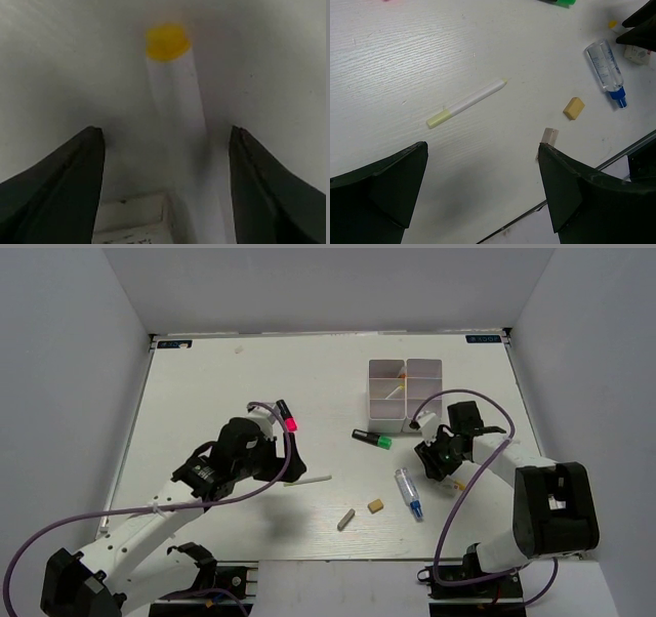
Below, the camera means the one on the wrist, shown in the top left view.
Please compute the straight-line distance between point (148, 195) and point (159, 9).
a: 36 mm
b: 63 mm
b
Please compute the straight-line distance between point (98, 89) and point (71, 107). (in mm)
11 mm.
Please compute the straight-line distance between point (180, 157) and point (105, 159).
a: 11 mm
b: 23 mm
b
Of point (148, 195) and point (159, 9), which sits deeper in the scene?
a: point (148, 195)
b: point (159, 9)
a
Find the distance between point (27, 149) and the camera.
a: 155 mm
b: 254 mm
a
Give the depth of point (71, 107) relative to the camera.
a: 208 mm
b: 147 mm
b
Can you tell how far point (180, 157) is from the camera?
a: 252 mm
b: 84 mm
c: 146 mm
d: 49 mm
c
